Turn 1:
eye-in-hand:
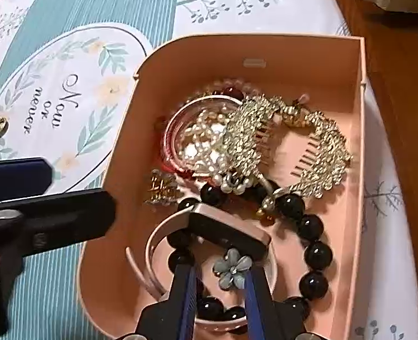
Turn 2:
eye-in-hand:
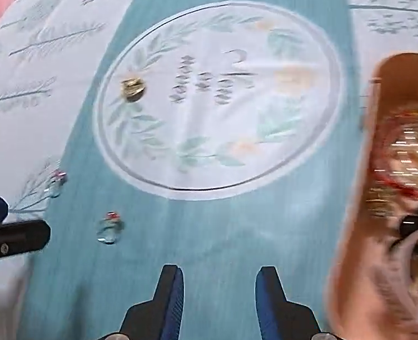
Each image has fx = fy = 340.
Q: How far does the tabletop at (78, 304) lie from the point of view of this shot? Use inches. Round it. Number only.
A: 8
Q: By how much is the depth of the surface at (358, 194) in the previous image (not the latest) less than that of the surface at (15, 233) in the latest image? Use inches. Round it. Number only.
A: 1
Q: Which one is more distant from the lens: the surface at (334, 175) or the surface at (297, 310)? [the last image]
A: surface at (334, 175)
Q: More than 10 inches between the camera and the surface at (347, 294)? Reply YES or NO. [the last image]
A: NO
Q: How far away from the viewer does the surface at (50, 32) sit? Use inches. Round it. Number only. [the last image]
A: 15
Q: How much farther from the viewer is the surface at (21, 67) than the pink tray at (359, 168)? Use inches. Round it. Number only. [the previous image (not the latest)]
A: 7
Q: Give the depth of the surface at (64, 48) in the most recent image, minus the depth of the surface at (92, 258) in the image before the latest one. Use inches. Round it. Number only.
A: 7
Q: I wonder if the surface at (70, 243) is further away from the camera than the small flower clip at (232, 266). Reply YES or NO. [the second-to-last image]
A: NO
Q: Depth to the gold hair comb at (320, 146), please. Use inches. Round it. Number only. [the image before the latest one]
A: 8
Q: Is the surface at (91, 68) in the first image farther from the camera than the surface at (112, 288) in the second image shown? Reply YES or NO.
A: YES
